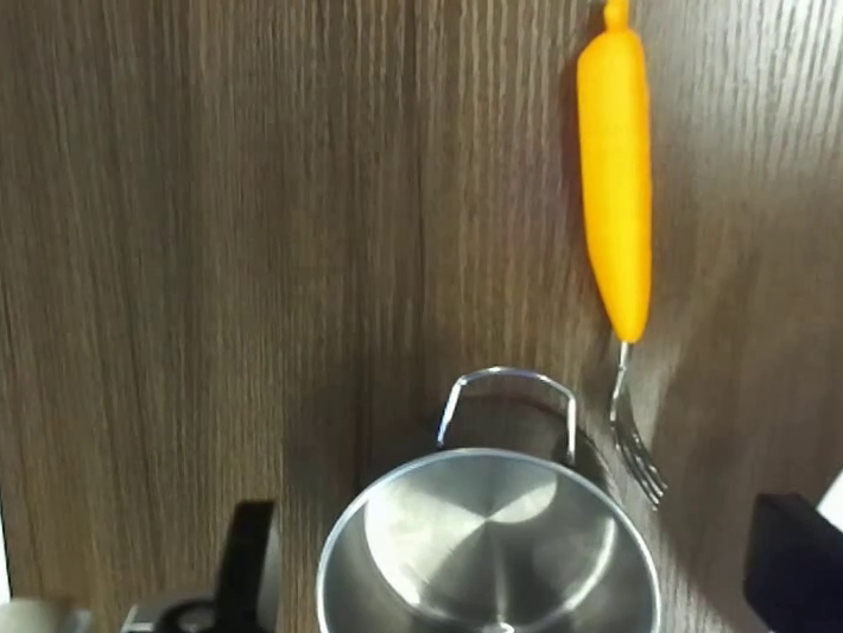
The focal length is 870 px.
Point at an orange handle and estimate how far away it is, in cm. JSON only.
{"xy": [612, 63], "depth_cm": 24.4}
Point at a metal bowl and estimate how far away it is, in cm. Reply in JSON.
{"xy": [486, 592], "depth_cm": 31.4}
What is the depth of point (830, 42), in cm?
24.5
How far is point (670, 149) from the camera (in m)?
0.260
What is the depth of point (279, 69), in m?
0.273
